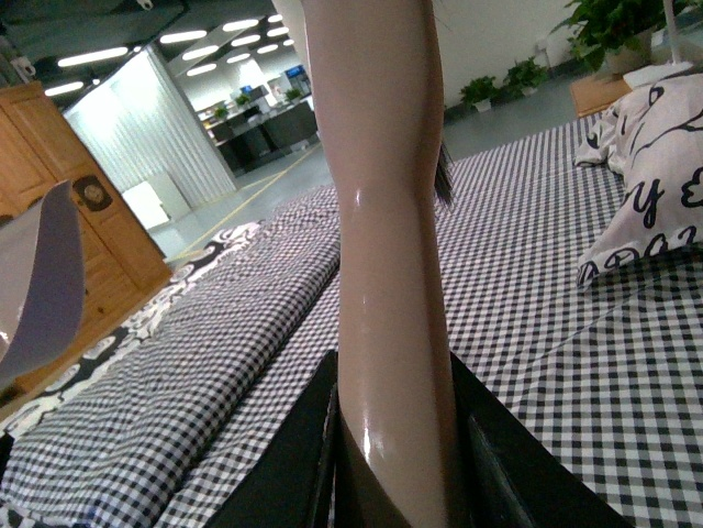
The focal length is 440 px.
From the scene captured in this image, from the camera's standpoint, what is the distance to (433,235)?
100 mm

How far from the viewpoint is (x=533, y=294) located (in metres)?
0.754

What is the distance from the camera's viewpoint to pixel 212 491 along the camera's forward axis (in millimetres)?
676

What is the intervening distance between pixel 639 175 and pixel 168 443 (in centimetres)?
86.6

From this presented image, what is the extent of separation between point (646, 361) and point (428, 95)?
1.906 feet

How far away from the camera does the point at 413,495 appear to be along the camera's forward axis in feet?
0.233

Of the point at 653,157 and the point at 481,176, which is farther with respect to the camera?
the point at 481,176

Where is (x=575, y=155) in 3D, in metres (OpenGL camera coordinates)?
(0.575, 0.291, -1.118)

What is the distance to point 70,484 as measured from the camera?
29.85 inches

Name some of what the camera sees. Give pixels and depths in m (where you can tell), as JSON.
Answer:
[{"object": "dustpan", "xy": [40, 286]}, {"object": "brush", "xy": [379, 220], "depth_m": 0.096}]

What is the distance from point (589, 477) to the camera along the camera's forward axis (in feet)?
1.502

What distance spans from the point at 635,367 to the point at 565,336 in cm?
10.9

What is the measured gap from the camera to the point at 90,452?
81.9cm

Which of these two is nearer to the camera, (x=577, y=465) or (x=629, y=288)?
(x=577, y=465)

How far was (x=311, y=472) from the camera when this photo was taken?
0.064 meters

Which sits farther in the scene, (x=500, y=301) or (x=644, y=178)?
(x=500, y=301)

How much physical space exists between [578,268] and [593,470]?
13.33 inches

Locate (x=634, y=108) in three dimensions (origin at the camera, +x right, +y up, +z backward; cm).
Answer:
(53.9, 30.5, -82.5)
